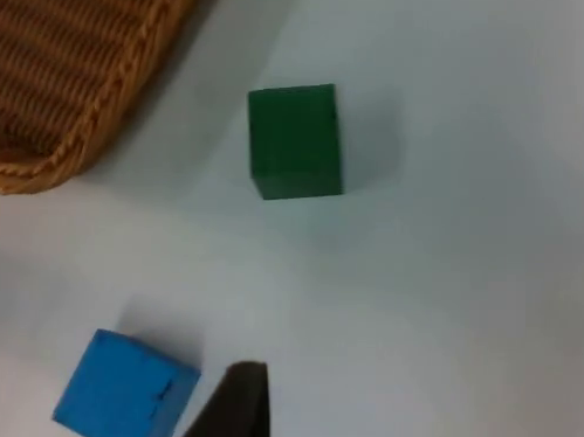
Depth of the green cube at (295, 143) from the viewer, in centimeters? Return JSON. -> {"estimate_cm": 38.3}
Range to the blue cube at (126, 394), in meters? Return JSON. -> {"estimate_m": 0.357}
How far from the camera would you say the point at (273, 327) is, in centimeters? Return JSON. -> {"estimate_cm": 40.6}
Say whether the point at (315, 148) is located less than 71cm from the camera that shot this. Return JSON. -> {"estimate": true}
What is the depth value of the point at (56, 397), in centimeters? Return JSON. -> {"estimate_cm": 41.1}
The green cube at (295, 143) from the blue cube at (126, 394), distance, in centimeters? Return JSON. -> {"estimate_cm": 15.5}
